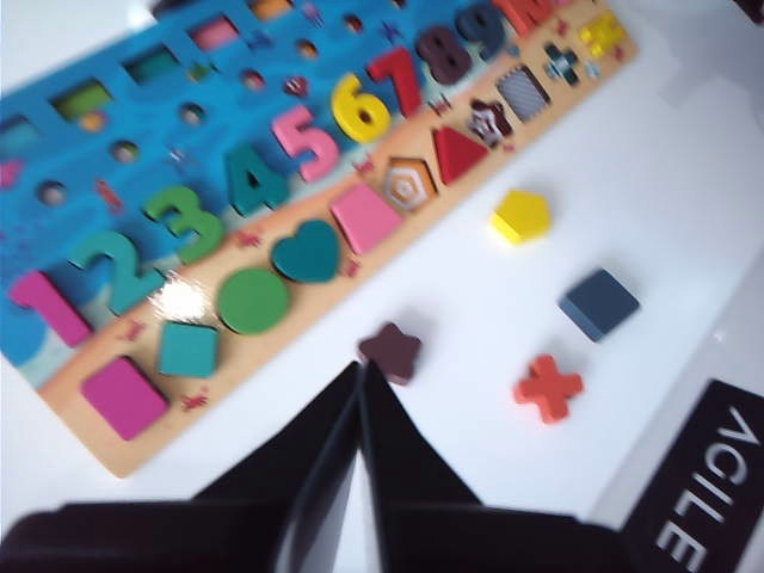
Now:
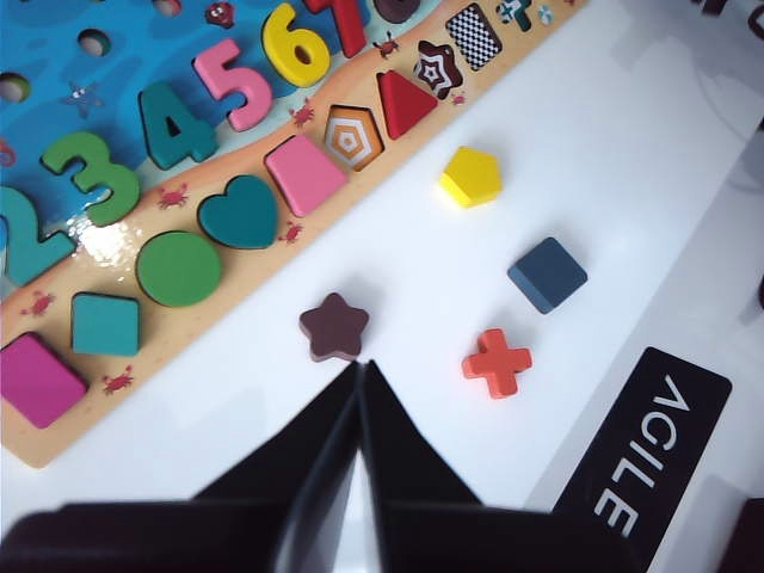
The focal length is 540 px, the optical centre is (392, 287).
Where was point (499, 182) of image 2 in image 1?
[549, 220]
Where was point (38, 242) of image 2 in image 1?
[136, 278]
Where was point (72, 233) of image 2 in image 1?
[164, 270]
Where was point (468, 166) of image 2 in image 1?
[518, 206]
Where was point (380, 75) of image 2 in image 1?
[434, 131]
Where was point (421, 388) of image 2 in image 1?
[473, 414]
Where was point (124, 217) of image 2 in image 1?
[208, 257]
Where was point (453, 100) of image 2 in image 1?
[502, 150]
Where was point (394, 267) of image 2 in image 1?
[446, 300]
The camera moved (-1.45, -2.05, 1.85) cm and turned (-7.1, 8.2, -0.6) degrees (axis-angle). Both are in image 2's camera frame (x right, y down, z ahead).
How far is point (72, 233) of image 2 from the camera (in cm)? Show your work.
Same point in image 1: (164, 270)
Lens distortion: small
With the camera's turn undone = (164, 270) rotated by (7.1, -8.2, 0.6) degrees = (63, 195)
Parallax in y = 195 - 233 = -38 px
Pixels from centre = 195 - 287 = -92 px
Depth = (focal length * move down - pixels from centre * move ahead) / parallax = (540 * (-2.05) - (-92) * 1.85) / (-38) = (-1107 - (-170.2)) / (-38) = -936.8 / (-38) = 24.7 cm
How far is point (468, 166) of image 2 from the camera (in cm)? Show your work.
Same point in image 1: (518, 206)
Lens distortion: small
With the camera's turn undone = (518, 206) rotated by (7.1, -8.2, 0.6) degrees = (442, 139)
Parallax in y = 139 - 166 = -27 px
Pixels from centre = 139 - 287 = -148 px
Depth = (focal length * move down - pixels from centre * move ahead) / parallax = (540 * (-2.05) - (-148) * 1.85) / (-27) = (-1107 - (-273.8)) / (-27) = -833.2 / (-27) = 30.9 cm
